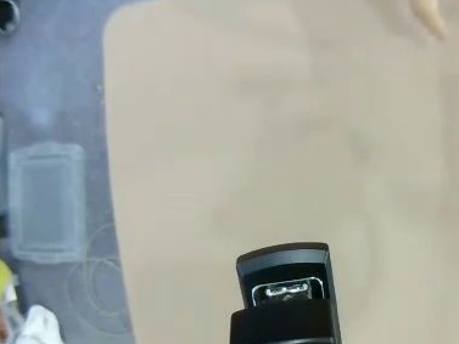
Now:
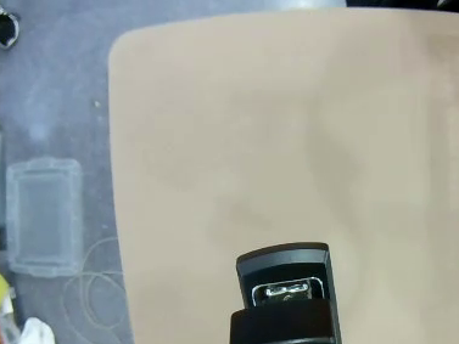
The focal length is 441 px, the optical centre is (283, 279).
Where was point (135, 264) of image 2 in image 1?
[133, 249]
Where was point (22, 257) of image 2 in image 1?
[25, 243]
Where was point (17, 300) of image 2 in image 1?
[21, 288]
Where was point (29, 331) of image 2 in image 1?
[33, 318]
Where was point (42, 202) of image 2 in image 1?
[44, 188]
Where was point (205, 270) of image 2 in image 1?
[206, 255]
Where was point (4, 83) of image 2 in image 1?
[5, 68]
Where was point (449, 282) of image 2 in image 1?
out of view
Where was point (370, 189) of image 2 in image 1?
[381, 168]
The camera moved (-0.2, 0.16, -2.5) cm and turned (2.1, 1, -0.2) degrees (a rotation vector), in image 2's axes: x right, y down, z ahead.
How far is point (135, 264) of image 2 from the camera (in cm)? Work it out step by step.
Same point in image 1: (133, 249)
Lens distortion: too large to triangulate
Estimated depth ≈ 45.2 cm
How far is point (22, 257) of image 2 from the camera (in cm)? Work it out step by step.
Same point in image 1: (25, 243)
Lens distortion: too large to triangulate
Estimated depth ≈ 132.9 cm
